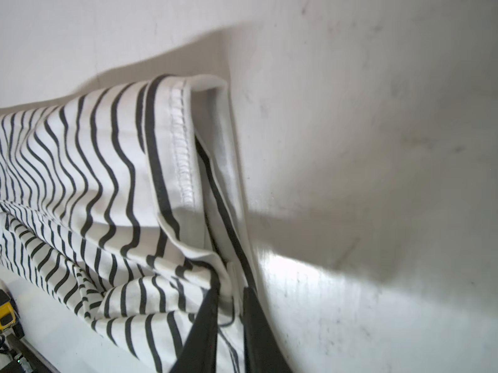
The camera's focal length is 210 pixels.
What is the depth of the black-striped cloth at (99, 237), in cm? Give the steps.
True size ≈ 16.5 cm
Edge pixels: (79, 97), (114, 343)
Apparent size = sqrt((114 - 79)^2 + (343 - 97)^2) = 248 px
Distance from the camera = focal length * true size / apparent size = 210 * 16.5 / 248 = 14.0 cm
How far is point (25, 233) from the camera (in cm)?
24.2
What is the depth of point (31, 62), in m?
0.154
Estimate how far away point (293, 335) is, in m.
0.118
